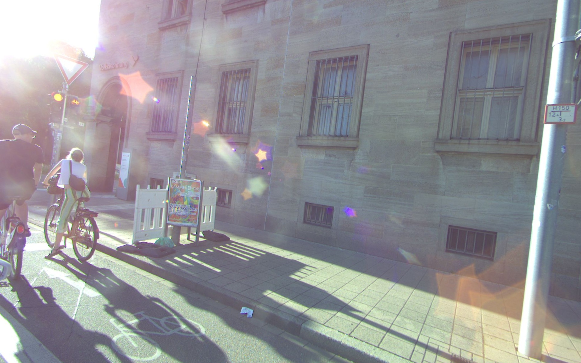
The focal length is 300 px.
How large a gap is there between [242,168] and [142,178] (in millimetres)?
4965

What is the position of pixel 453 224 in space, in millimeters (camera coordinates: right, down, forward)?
(3241, 663, 6001)

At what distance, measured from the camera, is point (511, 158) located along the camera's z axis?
558 cm

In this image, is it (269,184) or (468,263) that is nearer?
(468,263)

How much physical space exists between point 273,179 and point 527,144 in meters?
5.63

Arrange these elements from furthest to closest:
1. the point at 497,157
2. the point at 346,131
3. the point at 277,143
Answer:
the point at 277,143
the point at 346,131
the point at 497,157

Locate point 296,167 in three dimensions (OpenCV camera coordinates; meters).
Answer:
(0.12, -0.56, 7.97)

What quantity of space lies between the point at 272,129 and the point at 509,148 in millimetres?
5501

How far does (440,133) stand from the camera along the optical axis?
6.22 metres

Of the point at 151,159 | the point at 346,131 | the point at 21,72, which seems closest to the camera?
the point at 346,131

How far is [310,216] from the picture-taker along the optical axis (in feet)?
25.9

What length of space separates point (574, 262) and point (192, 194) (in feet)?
22.5

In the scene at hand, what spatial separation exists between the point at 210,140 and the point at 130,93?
5373 millimetres

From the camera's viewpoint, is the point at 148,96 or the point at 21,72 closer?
the point at 148,96

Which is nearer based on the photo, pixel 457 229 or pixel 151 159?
pixel 457 229

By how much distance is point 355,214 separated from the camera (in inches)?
278

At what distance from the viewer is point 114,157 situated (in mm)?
14584

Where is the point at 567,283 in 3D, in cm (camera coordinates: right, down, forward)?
(464, 152, 502)

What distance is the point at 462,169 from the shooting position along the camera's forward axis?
597 centimetres

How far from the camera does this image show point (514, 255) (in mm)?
5482

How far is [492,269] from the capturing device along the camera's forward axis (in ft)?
18.4

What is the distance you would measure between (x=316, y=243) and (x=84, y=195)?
16.1 ft

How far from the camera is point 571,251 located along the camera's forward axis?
498cm
